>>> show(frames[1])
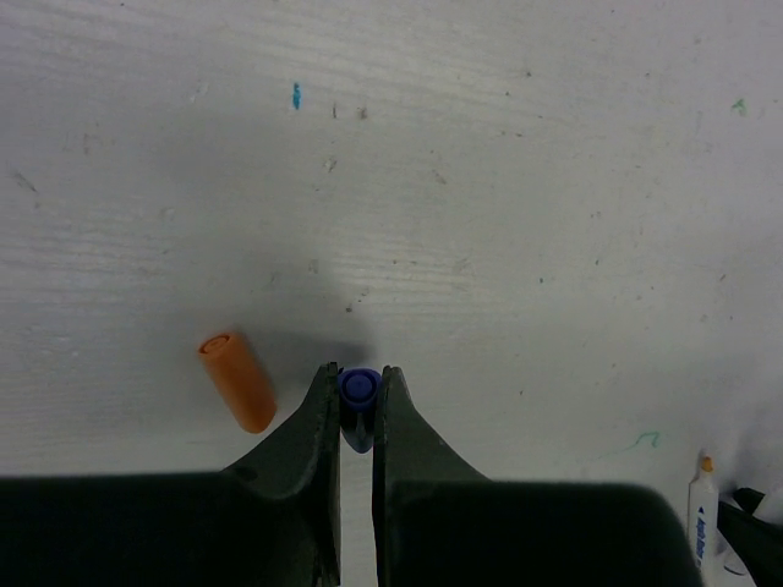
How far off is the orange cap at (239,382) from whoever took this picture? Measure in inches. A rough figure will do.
~6 inches
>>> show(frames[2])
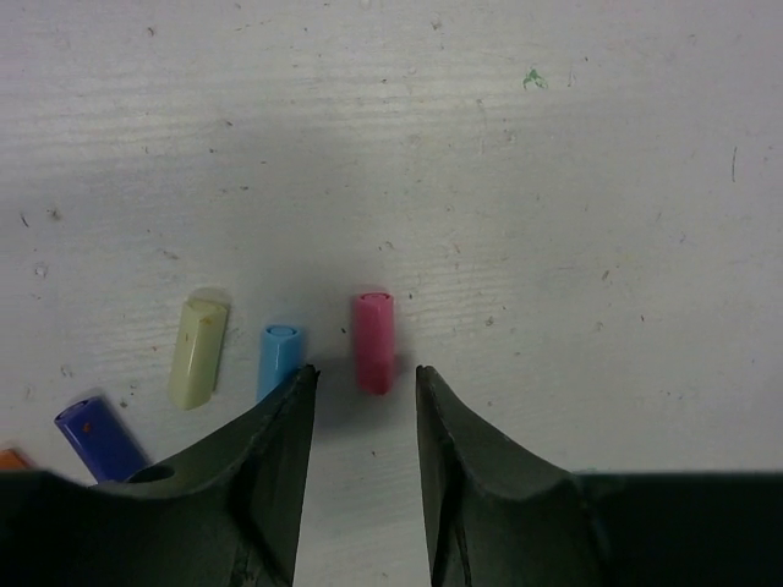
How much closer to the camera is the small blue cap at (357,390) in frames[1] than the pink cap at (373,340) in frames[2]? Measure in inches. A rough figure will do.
1 inch
